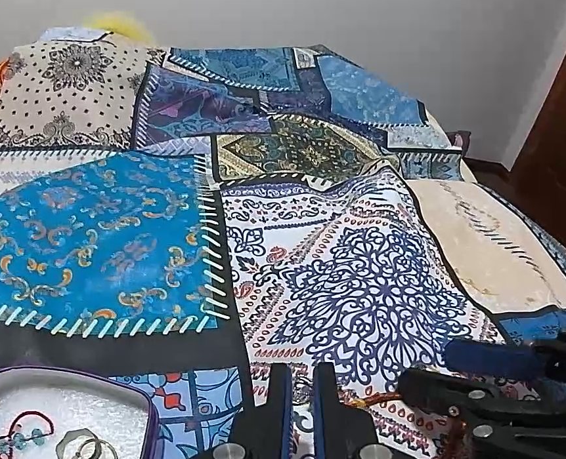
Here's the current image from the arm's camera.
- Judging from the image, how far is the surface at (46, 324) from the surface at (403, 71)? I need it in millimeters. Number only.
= 1740
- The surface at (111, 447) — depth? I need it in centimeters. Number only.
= 14.4
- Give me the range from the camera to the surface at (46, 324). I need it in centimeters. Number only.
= 20.8
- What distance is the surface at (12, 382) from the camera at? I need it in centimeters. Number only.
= 15.2
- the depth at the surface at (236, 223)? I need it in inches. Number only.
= 12.1
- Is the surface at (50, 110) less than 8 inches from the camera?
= No
